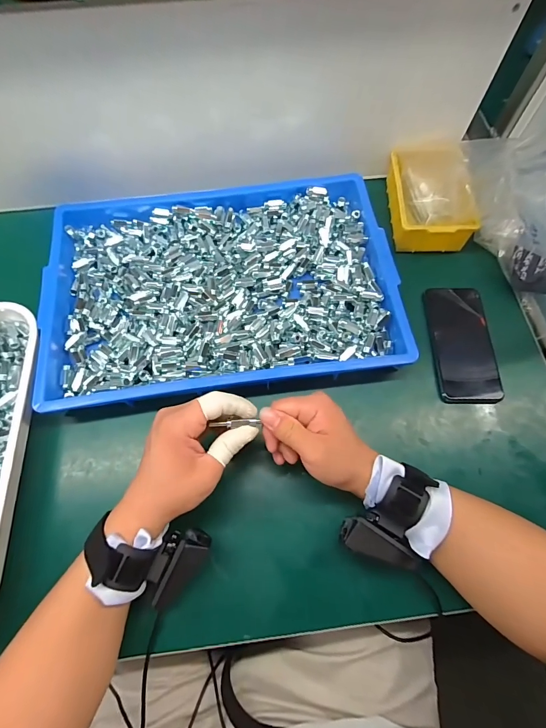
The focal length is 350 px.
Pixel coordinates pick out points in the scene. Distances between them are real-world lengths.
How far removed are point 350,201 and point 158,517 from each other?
476mm

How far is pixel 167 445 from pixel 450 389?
1.057ft

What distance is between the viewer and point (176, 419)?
0.301m

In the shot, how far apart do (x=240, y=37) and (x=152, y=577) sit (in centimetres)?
61.5

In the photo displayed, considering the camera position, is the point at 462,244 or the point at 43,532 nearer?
the point at 43,532

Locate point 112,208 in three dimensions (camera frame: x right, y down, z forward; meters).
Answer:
(-0.226, -0.220, 0.496)

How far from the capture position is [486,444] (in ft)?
1.298

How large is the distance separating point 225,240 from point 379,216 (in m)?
0.234

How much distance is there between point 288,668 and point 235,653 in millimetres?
72

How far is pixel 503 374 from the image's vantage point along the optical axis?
0.424 metres

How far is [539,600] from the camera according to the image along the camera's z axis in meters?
0.283

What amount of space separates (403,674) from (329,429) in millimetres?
338

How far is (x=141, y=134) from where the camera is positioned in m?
0.561

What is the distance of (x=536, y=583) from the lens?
0.283 metres

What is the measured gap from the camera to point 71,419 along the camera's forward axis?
414 millimetres

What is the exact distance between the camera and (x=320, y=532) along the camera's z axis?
363 mm

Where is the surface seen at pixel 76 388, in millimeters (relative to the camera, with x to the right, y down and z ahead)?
(-226, 28, 403)

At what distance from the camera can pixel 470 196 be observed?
1.472 ft

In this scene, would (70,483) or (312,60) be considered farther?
(312,60)

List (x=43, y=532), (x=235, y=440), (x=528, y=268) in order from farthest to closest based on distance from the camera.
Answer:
(x=528, y=268) > (x=43, y=532) > (x=235, y=440)

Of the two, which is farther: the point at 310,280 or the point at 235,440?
the point at 310,280

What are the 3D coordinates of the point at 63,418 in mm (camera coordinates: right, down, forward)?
(-245, 64, 411)

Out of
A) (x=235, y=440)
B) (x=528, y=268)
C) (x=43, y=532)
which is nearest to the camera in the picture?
(x=235, y=440)
